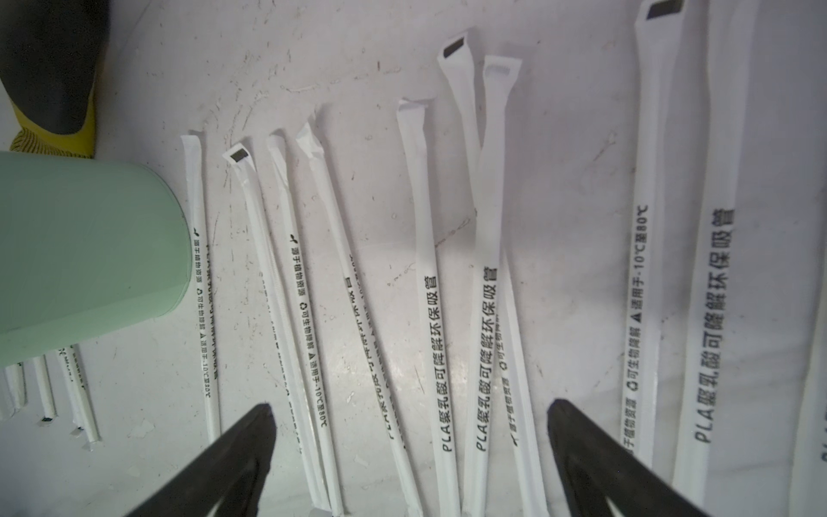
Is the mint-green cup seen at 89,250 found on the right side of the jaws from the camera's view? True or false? false
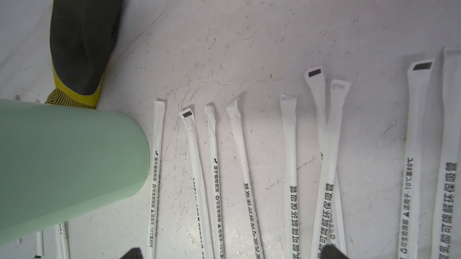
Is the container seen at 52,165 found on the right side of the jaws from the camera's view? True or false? false
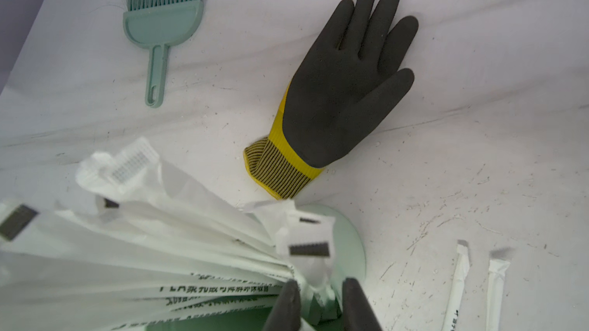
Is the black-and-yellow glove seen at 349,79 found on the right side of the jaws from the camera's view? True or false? true
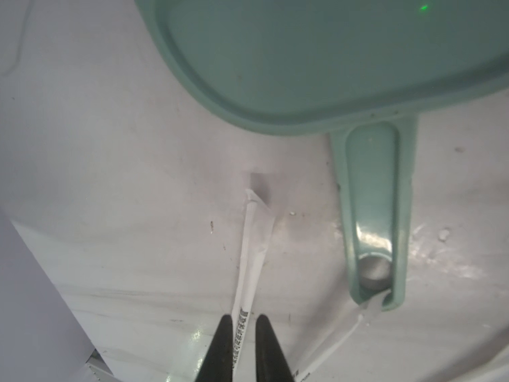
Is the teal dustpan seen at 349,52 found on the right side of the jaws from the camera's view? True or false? true
